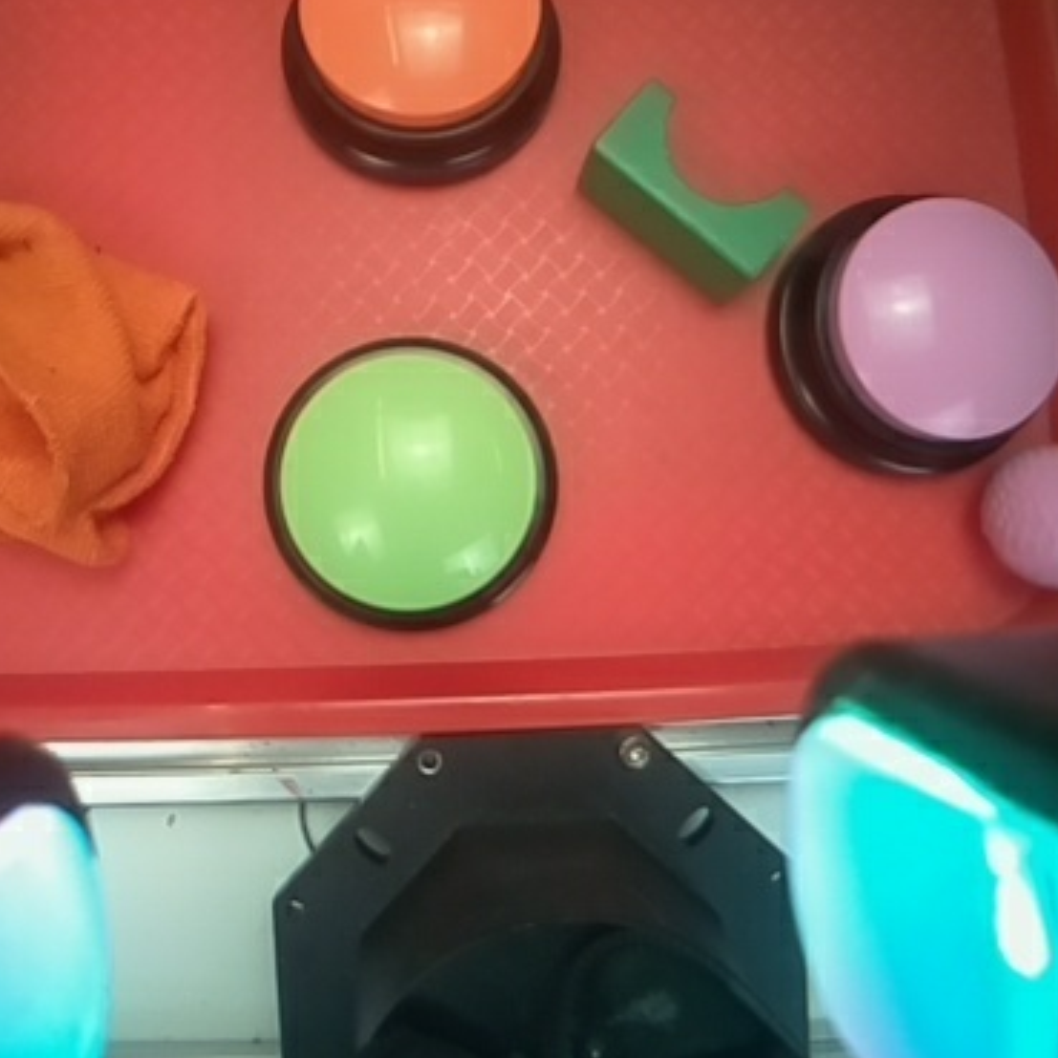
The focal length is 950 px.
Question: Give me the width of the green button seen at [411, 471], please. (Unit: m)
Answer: 0.076

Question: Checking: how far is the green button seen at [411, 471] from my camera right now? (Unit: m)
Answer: 0.253

